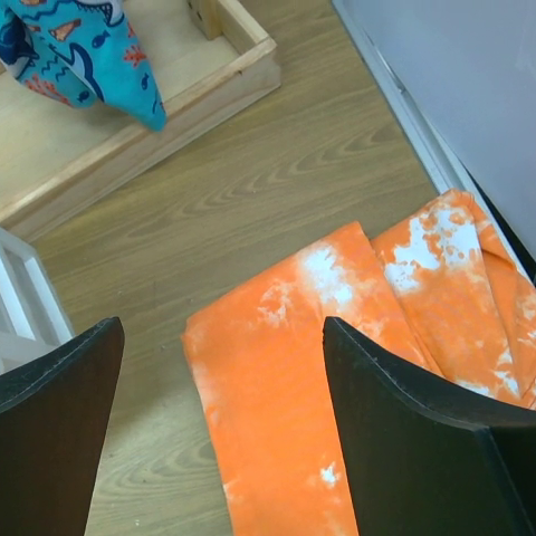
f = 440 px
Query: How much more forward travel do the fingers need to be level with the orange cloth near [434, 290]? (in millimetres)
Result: 118
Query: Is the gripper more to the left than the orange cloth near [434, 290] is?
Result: Yes.
